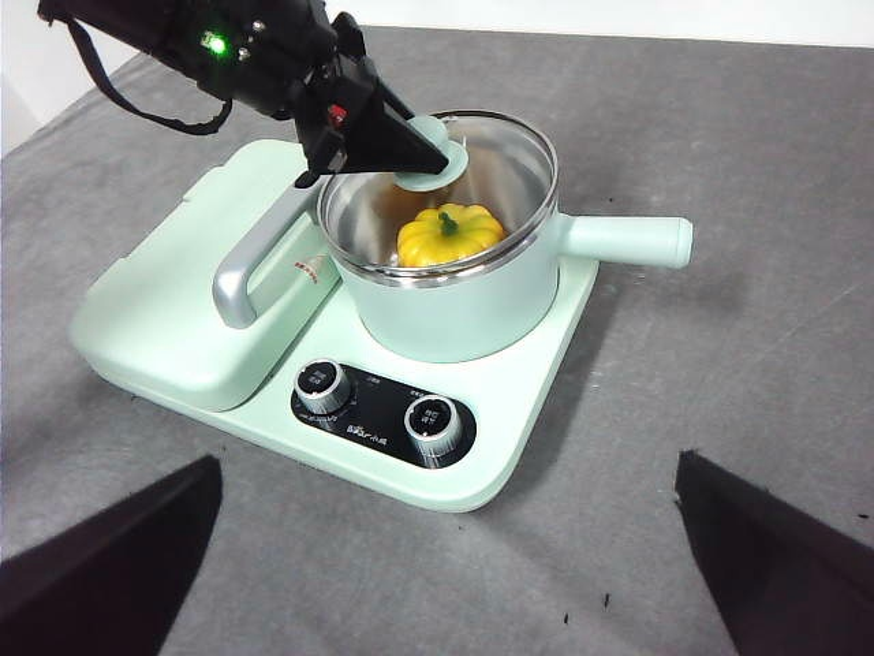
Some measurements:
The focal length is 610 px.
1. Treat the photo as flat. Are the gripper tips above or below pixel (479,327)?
below
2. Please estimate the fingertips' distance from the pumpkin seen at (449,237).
about 31.5 cm
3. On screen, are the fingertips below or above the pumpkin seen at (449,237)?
below
